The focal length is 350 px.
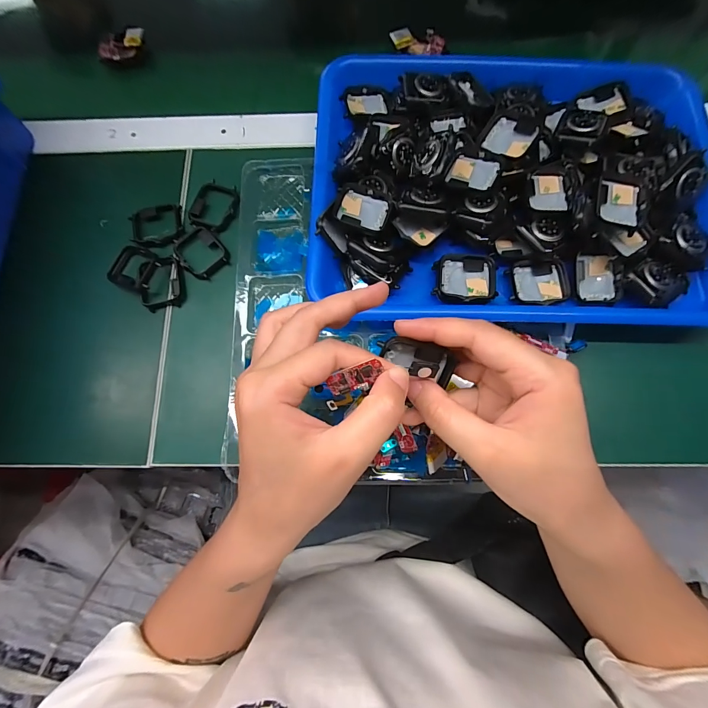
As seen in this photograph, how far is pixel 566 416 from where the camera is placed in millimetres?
159

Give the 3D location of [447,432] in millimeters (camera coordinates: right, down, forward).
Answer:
(46, 39, 174)

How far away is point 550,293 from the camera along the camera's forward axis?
27.7 centimetres

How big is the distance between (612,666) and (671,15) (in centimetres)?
100.0

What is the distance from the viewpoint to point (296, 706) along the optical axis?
17.8 centimetres

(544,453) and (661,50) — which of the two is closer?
(544,453)

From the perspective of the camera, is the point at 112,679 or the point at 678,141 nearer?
the point at 112,679

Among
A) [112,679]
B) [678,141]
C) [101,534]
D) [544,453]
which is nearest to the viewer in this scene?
[544,453]

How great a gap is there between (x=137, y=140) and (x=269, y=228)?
0.171 meters

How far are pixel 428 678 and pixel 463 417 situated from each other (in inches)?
6.22

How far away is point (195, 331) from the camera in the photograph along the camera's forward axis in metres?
0.302

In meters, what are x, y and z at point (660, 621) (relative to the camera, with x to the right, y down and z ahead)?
(0.188, 0.164, 0.215)

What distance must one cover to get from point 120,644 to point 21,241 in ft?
1.162

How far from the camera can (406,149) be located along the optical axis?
0.286 meters

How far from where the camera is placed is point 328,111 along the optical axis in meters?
0.298

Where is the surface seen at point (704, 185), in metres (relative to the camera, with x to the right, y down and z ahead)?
(0.277, -0.133, 0.278)

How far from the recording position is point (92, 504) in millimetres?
655

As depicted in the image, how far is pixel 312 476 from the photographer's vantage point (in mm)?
155

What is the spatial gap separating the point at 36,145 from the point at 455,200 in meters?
0.407

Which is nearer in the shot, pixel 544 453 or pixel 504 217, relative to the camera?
pixel 544 453

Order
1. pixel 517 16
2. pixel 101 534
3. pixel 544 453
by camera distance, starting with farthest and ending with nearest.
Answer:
pixel 517 16 → pixel 101 534 → pixel 544 453

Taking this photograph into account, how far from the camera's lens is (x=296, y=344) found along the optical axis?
7.03 inches

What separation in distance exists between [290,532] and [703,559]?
29.33 inches
